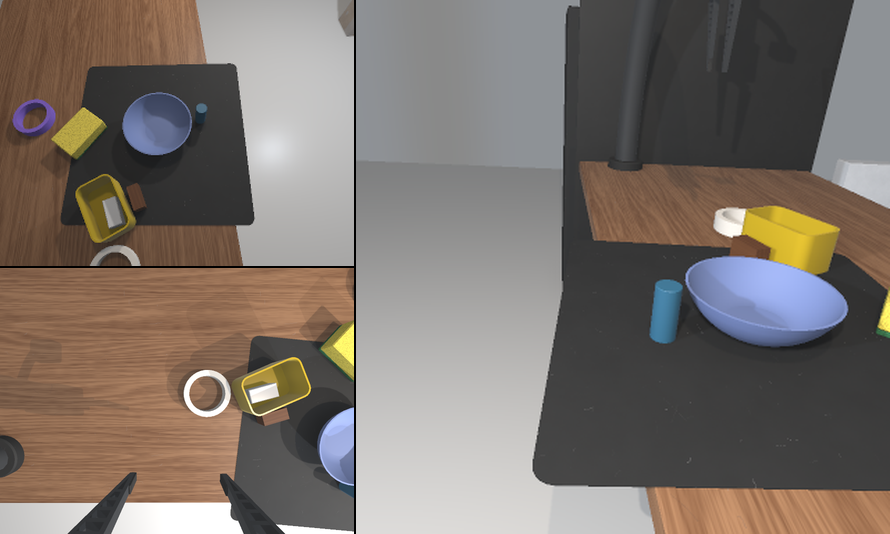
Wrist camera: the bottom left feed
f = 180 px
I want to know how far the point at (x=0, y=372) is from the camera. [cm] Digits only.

38.9

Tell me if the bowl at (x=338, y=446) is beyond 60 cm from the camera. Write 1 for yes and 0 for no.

0

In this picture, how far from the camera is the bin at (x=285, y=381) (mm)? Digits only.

387

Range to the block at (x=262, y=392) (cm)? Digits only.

35.7

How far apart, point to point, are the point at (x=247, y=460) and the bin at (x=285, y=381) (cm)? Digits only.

19.6

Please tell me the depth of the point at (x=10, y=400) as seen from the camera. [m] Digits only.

0.393

